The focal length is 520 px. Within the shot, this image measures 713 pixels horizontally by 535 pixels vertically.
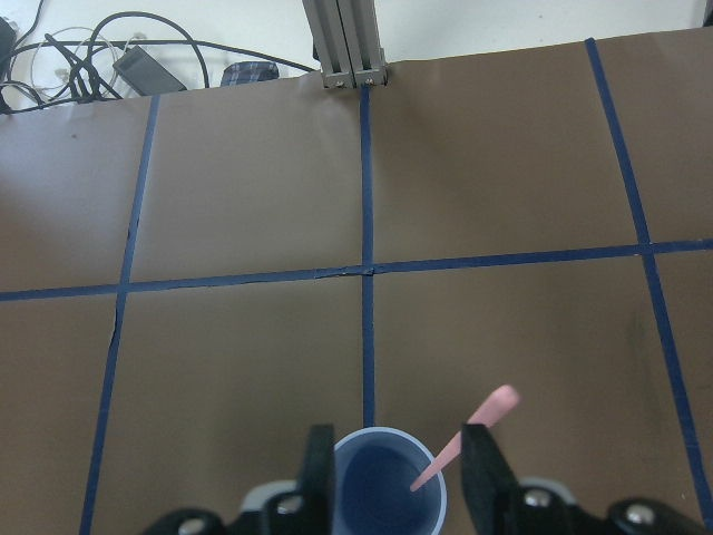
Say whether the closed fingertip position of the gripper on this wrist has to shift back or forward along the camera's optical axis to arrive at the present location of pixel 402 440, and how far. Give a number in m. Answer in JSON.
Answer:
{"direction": "forward", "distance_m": 0.168}

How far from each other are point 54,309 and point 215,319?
0.174 meters

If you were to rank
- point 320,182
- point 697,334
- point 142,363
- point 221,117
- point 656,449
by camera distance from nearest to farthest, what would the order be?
point 656,449 → point 697,334 → point 142,363 → point 320,182 → point 221,117

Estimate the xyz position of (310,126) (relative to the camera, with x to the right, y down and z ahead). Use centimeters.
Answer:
(-5.1, -14.9, 54.8)

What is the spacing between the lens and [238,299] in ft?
1.601

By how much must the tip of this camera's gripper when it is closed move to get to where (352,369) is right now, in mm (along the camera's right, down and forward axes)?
(-17, 30, 286)

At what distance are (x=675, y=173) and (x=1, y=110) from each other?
0.772 metres

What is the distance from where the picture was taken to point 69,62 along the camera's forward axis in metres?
0.679

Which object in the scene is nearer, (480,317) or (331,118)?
(480,317)

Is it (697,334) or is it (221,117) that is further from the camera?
(221,117)

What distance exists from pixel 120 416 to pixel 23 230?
0.248 m

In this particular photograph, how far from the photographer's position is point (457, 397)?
16.68 inches

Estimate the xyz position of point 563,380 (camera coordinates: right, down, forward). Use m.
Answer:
(0.164, 0.091, 0.416)

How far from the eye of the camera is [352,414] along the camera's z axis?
0.432 m

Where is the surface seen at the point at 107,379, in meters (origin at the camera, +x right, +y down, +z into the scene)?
(-0.233, 0.104, 0.479)

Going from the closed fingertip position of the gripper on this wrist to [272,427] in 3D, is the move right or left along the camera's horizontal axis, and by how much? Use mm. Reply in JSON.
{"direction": "left", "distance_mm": 85}

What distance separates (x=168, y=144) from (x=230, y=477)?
14.00 inches

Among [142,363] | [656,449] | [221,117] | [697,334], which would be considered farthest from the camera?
[221,117]

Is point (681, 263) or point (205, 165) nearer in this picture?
point (681, 263)

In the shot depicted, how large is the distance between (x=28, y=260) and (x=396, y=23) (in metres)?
0.523

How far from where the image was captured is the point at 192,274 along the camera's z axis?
50.6 cm

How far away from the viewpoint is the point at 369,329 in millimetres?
457

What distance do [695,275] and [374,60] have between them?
0.352 m

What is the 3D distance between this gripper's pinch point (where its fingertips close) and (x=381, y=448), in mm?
245

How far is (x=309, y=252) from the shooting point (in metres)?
0.494

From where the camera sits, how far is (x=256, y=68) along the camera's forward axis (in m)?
0.655

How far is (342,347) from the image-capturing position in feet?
1.493
